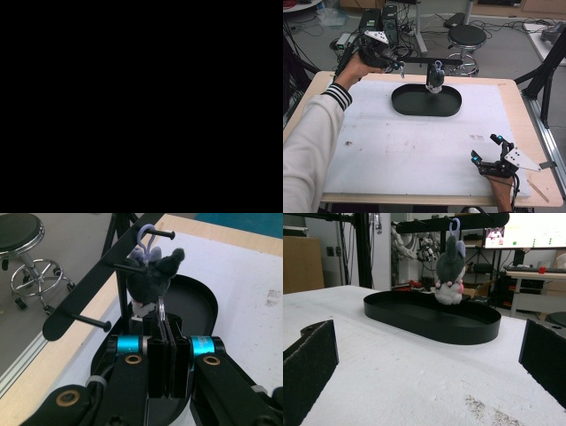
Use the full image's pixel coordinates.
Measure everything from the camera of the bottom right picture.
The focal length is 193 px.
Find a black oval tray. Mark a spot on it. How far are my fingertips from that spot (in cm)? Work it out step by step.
Where the fingertips would meet: pixel (422, 330), depth ≈ 11.2 cm
Black oval tray: pixel (432, 325), depth ≈ 29.8 cm
Ahead = object depth − fingertip depth = 29.8 − 11.2 = 18.6 cm
Right of the fingertips ≈ 3.0 cm
Down from the fingertips ≈ 0.3 cm
Distance = √(ahead² + right² + down²) = √(18.6² + 3.0² + 0.3²) = 18.8 cm
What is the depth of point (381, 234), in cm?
232.9
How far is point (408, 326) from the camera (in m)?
0.332
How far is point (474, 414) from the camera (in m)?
0.166
